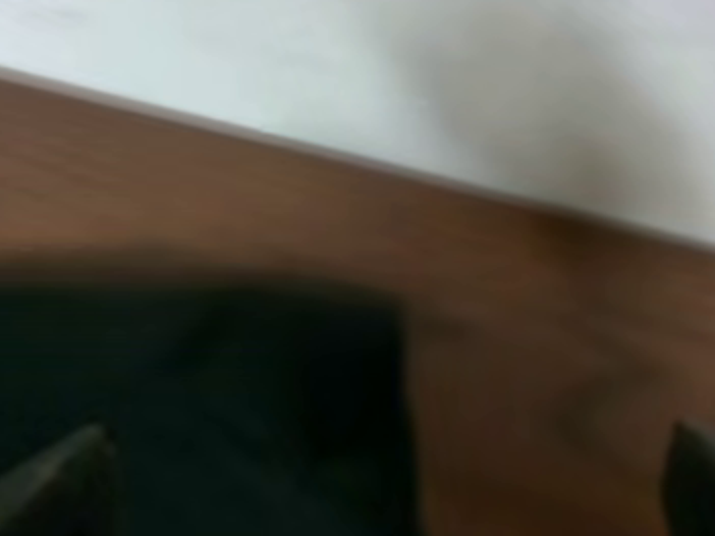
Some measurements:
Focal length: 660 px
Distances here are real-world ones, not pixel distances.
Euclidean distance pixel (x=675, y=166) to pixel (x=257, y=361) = 180mm
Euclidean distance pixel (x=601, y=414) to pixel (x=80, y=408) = 196mm
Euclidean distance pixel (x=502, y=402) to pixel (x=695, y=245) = 123mm
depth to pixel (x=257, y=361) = 257mm
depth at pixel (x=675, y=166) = 254mm
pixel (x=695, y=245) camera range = 296mm
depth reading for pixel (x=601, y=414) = 259mm
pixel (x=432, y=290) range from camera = 277mm
